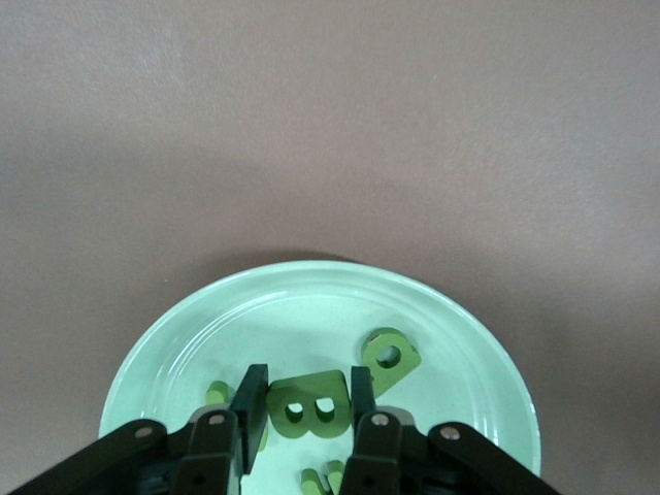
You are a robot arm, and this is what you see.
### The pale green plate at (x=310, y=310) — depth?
That's 18.5cm.

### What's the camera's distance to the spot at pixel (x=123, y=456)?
9.9cm, roughly.

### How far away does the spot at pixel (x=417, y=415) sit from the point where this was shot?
Depth: 19.6cm.

